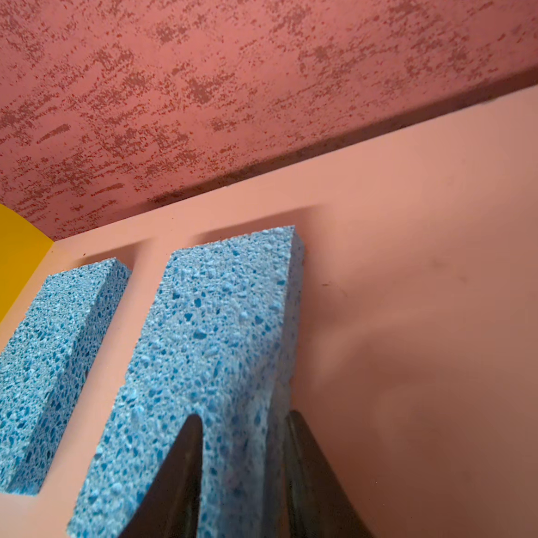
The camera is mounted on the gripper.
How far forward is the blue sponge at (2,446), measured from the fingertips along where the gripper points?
Measured along the approach axis, the fingertips are short of the blue sponge at (2,446) by 1.3 in.
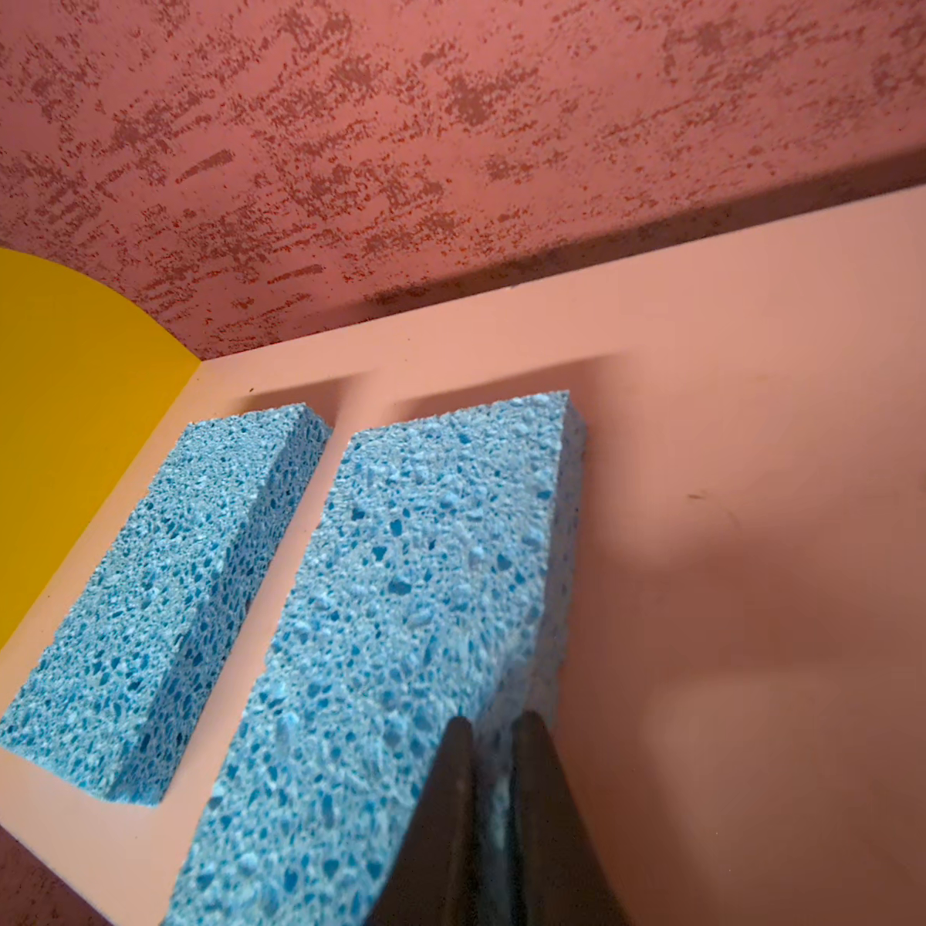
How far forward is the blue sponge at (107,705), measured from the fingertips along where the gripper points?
Measured along the approach axis, the fingertips are short of the blue sponge at (107,705) by 1.6 in.
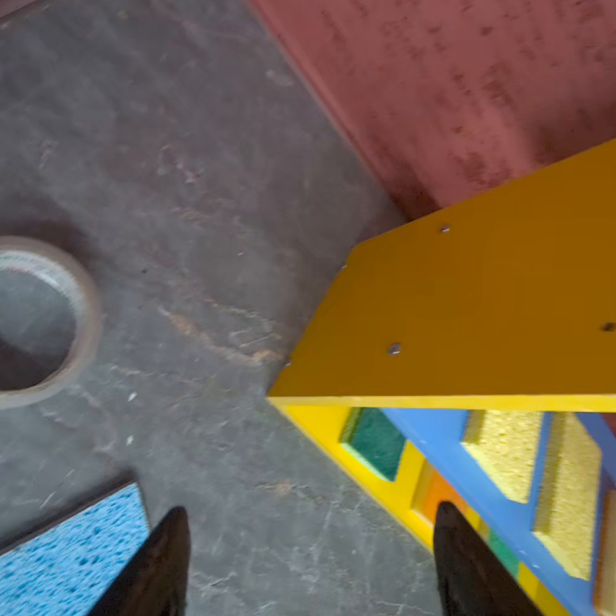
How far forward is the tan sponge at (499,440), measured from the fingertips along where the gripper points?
Measured along the approach axis, the fingertips are short of the tan sponge at (499,440) by 7.0 in.
